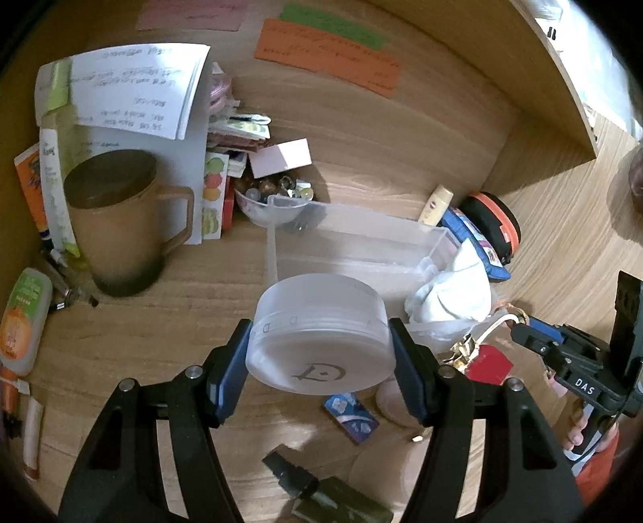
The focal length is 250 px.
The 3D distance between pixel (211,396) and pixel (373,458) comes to one hundred sixty-five millimetres.
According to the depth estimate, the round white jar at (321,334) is eighty-six millimetres from the camera.
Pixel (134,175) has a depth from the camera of one hundred forty-five millimetres.
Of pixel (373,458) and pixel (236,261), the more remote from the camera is pixel (236,261).
